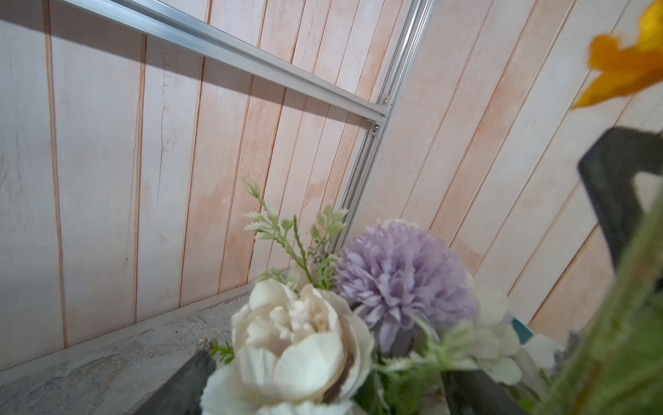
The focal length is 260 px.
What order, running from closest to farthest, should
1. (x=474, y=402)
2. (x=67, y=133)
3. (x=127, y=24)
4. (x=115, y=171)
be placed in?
(x=474, y=402), (x=127, y=24), (x=67, y=133), (x=115, y=171)

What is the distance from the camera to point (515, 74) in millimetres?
510

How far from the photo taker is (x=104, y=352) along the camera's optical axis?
327mm

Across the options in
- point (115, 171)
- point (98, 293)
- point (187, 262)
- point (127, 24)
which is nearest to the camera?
point (127, 24)

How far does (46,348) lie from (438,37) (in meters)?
0.828

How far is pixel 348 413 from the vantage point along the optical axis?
8.3 centimetres

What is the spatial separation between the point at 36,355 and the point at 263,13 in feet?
1.670

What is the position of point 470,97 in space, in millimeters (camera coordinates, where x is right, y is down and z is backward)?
(291, -214, -556)

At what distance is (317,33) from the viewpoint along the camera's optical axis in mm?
448

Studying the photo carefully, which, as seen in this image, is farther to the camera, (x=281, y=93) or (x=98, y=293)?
(x=281, y=93)

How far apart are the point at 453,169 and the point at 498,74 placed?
0.185 metres

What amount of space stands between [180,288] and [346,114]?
459 millimetres

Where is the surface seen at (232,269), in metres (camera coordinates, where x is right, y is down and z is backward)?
(-0.196, 0.114, -0.514)

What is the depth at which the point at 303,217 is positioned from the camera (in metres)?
0.621

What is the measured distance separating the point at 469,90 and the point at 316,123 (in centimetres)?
32.7

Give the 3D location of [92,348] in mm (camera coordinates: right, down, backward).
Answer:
(-308, 170, -328)

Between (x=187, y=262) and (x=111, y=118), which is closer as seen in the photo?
(x=111, y=118)

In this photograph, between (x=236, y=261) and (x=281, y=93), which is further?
(x=236, y=261)

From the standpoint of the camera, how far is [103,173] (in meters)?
0.303

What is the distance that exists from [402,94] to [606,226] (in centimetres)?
60.9

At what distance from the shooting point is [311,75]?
0.414 meters

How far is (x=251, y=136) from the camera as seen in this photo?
1.425 feet

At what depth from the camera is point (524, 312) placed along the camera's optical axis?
0.527 metres
